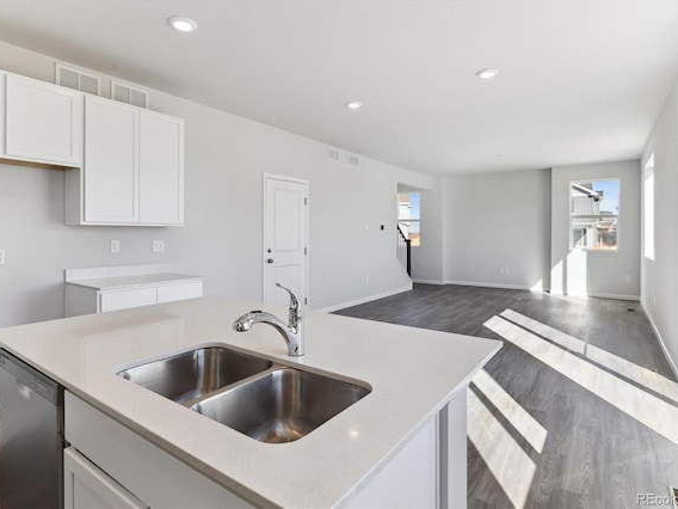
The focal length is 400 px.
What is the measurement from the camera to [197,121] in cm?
415

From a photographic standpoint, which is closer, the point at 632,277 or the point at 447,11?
the point at 447,11

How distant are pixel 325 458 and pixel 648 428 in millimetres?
2846

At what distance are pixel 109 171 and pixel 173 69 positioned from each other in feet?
3.32

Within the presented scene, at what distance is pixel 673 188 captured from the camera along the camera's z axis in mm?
3666

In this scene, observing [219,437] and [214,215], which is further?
[214,215]

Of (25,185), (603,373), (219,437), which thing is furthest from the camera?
(603,373)

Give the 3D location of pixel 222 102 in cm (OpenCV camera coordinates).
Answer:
(-121, -158, 411)

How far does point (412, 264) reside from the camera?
10043mm

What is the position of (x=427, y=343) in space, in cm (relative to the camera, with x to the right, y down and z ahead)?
(33, 33, 149)

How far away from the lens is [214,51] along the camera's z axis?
3028 mm

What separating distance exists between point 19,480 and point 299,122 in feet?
14.1

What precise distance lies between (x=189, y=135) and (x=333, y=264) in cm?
297

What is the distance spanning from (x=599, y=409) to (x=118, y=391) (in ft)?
10.3

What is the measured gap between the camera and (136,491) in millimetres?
918

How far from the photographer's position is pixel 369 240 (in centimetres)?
716

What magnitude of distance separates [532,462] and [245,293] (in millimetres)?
3391

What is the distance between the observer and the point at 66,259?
3208 millimetres

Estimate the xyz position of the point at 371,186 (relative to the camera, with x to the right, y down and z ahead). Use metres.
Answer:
(0.59, -1.22, 7.19)

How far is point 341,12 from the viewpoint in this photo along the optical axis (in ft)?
8.27

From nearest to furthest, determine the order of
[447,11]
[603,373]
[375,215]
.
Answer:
[447,11] < [603,373] < [375,215]

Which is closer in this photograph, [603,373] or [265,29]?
[265,29]

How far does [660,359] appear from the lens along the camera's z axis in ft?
13.2
